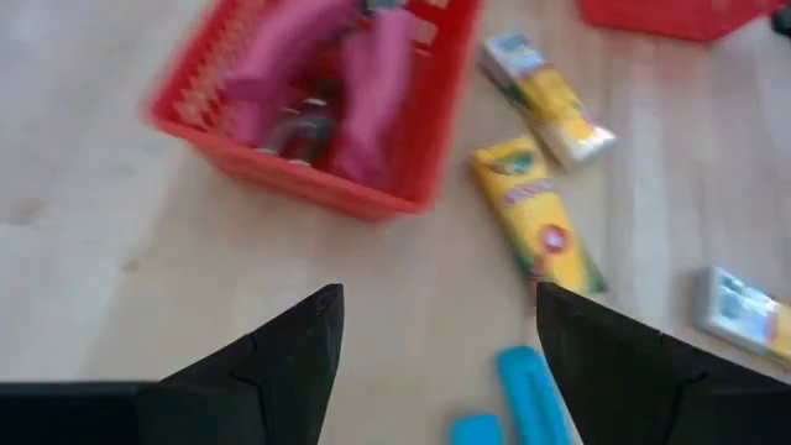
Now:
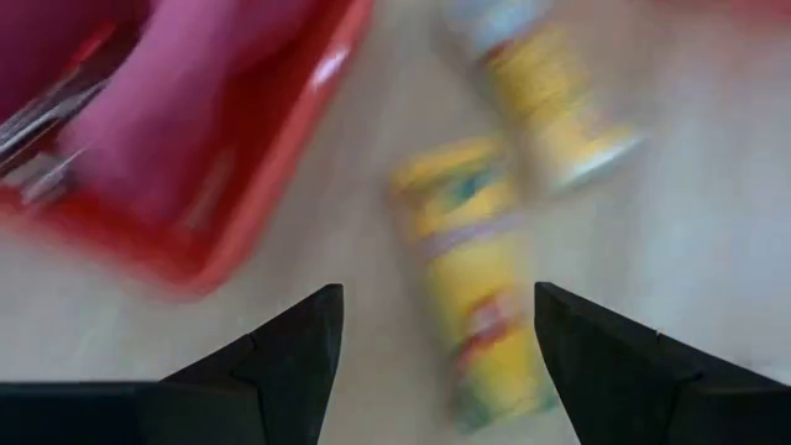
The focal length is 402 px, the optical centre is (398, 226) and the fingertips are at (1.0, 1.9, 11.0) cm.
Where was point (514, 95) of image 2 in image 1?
[535, 106]
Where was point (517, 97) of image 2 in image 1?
[539, 106]
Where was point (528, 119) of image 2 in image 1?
[549, 120]
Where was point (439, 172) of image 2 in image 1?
[507, 152]
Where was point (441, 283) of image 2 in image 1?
[518, 219]
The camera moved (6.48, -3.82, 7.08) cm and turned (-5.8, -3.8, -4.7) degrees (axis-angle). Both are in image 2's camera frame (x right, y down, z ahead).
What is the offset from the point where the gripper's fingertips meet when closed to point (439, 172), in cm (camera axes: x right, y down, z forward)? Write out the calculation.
Match in image 1: (507, 152)
Lens distortion: small
With the camera's turn undone = (507, 152) rotated by (5.8, 3.8, 4.7) degrees = (547, 118)
Parallax in x = 547 − 439 = 108 px
Pixels from centre = 547 − 398 = 149 px
Depth = (focal length × move right − pixels from centre × move ahead) / parallax = (402 × 6.48 − 149 × 7.08) / 108 = (2604.96 − 1054.92) / 108 = 1550.04 / 108 = 14.4 cm
Right of the camera = (x − centre x) × depth / focal length = (439 − 398) × 14.4 / 402 = 1.5 cm
Down from the camera = (y − centre y) × depth / focal length = (172 − 226) × 14.4 / 402 = -1.9 cm
From the fingertips = (right, down, depth) − fingertips = (1.5, -1.9, 14.4) − (1.0, 1.9, 11.0) = (0.5, -3.8, 3.4) cm
If I closed now, would that point be between the fingertips? no
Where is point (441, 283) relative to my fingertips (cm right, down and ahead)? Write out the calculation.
Match in image 1: (518, 219)
Lens distortion: small
With the camera's turn undone = (518, 219) rotated by (5.8, 3.8, 4.7) degrees = (550, 189)
Parallax in x = 550 − 441 = 109 px
Pixels from centre = 550 − 398 = 152 px
Depth = (focal length × move right − pixels from centre × move ahead) / parallax = (402 × 6.48 − 152 × 7.08) / 109 = (2604.96 − 1076.16) / 109 = 1528.8 / 109 = 14.0 cm
Right of the camera = (x − centre x) × depth / focal length = (441 − 398) × 14.0 / 402 = 1.5 cm
Down from the camera = (y − centre y) × depth / focal length = (283 − 226) × 14.0 / 402 = 2.0 cm
From the fingertips = (right, down, depth) − fingertips = (1.5, 2.0, 14.0) − (1.0, 1.9, 11.0) = (0.5, 0.1, 3.0) cm
If I closed now, would that point be between the fingertips? no
